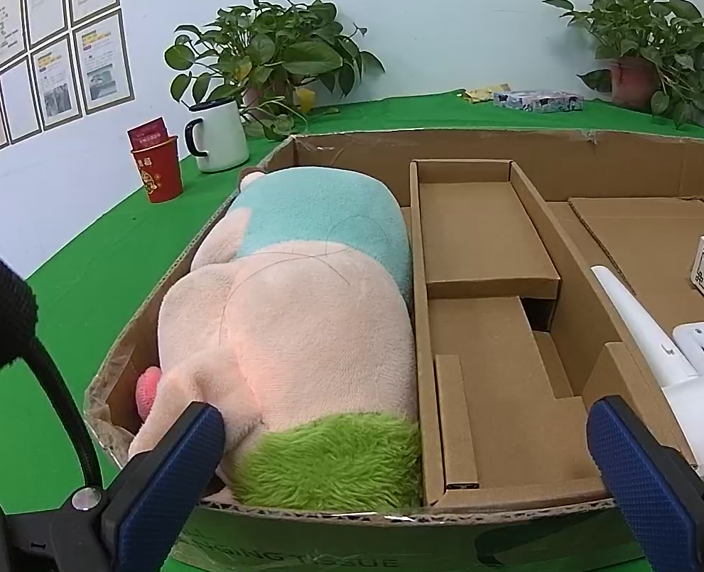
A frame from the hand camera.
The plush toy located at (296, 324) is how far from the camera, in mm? approximately 132mm
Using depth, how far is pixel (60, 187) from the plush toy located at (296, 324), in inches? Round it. approximately 76in
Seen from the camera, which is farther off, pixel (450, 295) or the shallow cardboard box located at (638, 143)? the shallow cardboard box located at (638, 143)
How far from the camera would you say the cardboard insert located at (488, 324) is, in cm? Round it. approximately 22cm
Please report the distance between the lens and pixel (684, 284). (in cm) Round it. approximately 28cm
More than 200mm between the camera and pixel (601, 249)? yes
